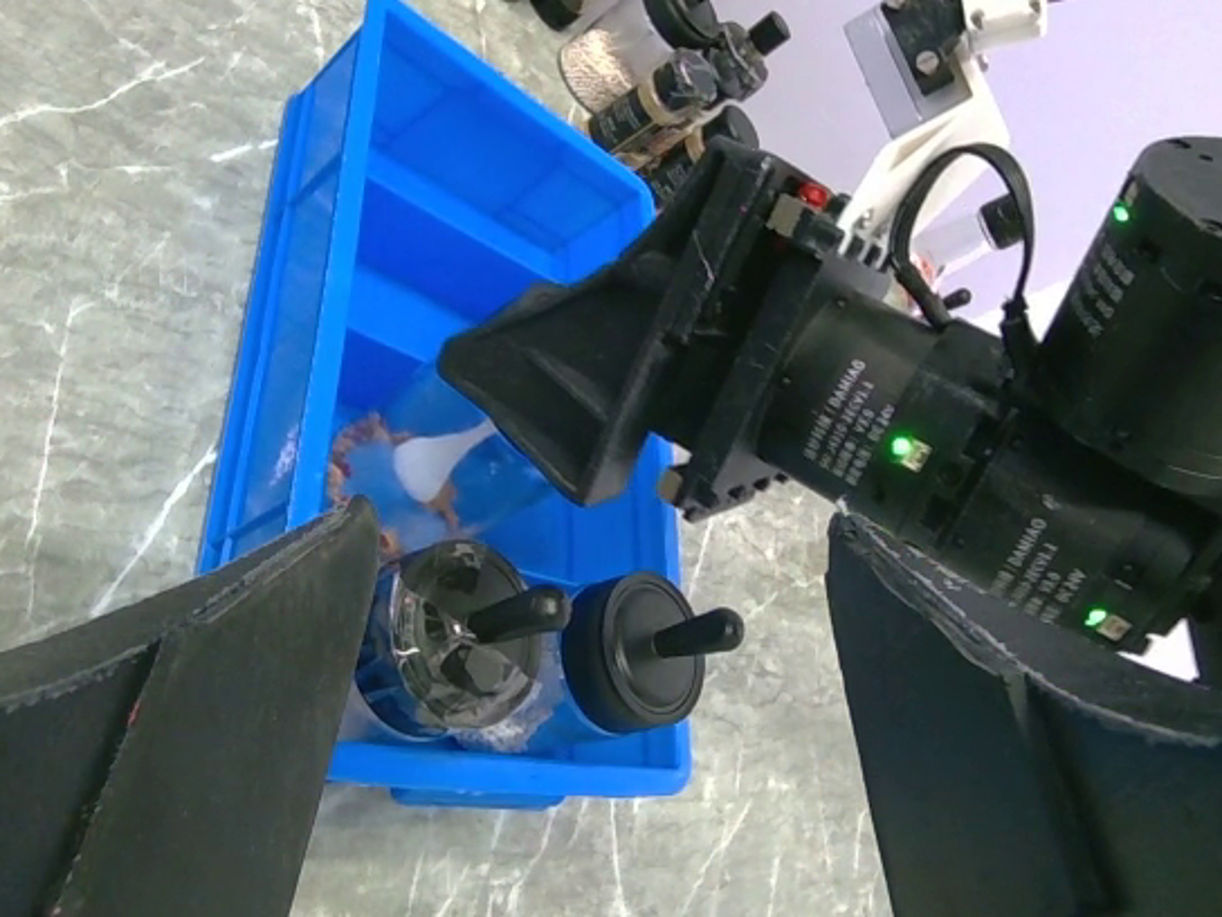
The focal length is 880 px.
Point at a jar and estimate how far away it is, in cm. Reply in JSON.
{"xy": [666, 14], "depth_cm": 62.0}
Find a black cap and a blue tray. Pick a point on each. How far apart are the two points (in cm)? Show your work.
Black cap: at (634, 641), depth ≈ 34.3 cm
Blue tray: at (400, 273), depth ≈ 45.8 cm
Gap across the image ≈ 20.4 cm
Depth gap = 45.8 - 34.3 = 11.5 cm
Straight-line distance = √(gap across the image² + depth gap²) = √(20.4² + 11.5²) = 23.4 cm
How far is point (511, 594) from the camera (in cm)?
30.2
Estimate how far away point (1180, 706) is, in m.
0.071
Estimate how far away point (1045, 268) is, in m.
0.980
